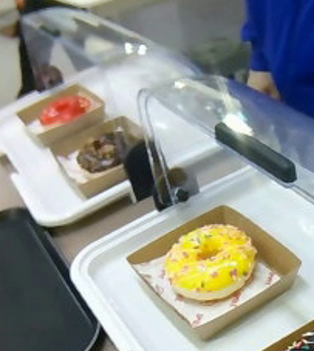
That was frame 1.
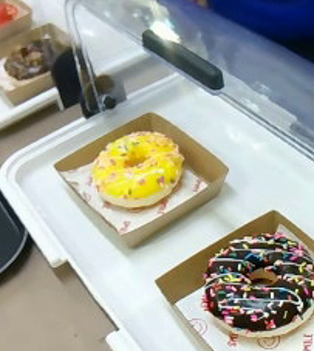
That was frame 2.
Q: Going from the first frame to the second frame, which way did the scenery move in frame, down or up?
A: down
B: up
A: B
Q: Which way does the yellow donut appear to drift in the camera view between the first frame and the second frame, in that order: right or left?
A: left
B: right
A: A
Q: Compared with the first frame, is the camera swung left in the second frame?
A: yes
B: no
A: B
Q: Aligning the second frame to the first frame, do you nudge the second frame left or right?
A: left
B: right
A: B
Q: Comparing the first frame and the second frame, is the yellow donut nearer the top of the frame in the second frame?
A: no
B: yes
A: B
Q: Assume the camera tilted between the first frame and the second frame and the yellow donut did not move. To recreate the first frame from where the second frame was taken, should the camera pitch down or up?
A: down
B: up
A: B
